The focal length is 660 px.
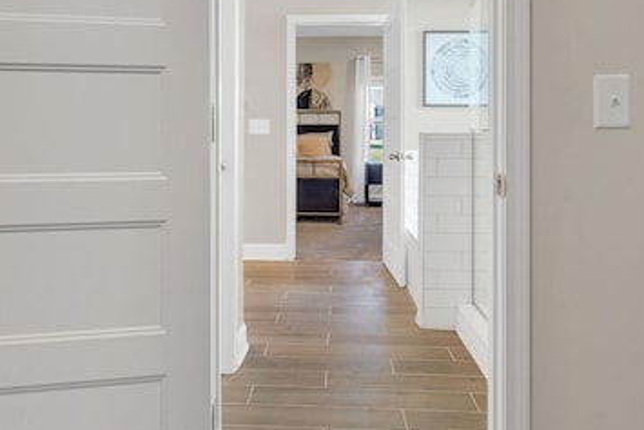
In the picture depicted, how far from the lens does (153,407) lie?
1512 millimetres

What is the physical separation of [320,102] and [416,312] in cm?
662

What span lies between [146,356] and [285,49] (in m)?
4.14

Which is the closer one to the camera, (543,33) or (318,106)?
(543,33)

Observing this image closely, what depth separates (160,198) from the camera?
4.80 ft

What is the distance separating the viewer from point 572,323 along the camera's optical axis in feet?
5.00

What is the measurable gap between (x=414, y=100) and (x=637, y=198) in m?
4.13

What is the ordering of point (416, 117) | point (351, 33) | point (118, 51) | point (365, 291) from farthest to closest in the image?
point (351, 33)
point (416, 117)
point (365, 291)
point (118, 51)

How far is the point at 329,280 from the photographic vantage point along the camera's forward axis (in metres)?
4.56

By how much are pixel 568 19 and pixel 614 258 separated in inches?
21.9

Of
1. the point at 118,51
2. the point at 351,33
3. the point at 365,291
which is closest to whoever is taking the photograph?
the point at 118,51

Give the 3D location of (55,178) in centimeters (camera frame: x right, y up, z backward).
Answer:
(-57, 8, -142)

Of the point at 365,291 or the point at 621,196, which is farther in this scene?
the point at 365,291

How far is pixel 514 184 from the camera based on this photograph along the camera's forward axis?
4.88 ft

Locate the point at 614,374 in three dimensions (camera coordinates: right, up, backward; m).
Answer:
(0.67, -0.36, -1.53)

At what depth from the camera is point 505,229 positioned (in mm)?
1513

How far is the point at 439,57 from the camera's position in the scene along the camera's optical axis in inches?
213

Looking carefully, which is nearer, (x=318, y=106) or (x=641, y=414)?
(x=641, y=414)

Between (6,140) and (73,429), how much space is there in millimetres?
642

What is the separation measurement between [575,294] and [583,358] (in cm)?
15

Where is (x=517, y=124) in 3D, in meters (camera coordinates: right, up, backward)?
(0.45, 0.21, -1.47)

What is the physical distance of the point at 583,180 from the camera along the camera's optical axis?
1489 mm

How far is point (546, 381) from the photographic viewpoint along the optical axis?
154cm
